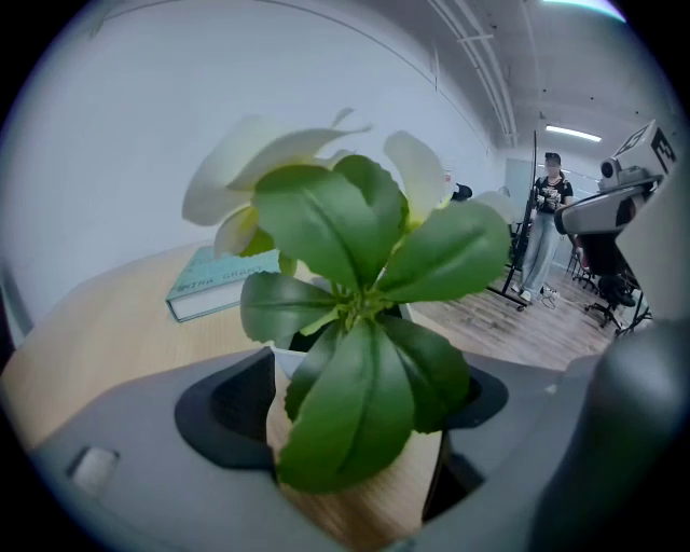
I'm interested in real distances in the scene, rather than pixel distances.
What is the Euclidean distance between the spot at pixel (199,321) and the spot at pixel (401,125)? 1.472m
What's the depth to the spot at pixel (447,325)? 1.130m
Along the viewing direction, how far away is the spot at pixel (401,125)? 0.902m
How much distance separates the camera from the spot at pixel (453,140)? 1.344m
Guess how far the spot at pixel (446,153) is from the lens. 1.064m
